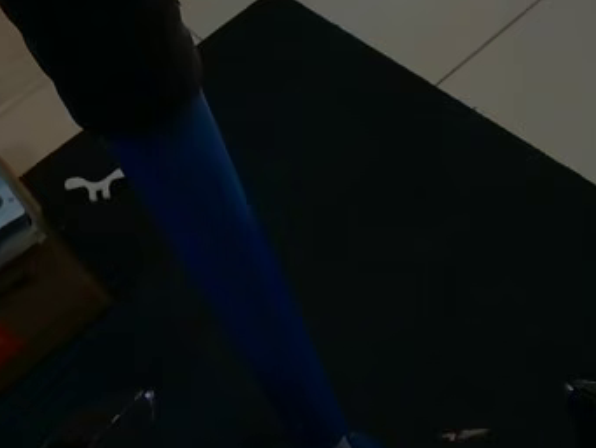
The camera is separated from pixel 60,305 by 78 centimeters.
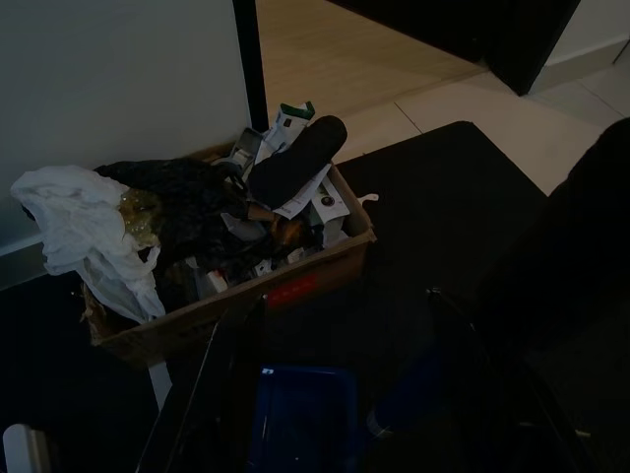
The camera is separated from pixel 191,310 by 54 centimeters.
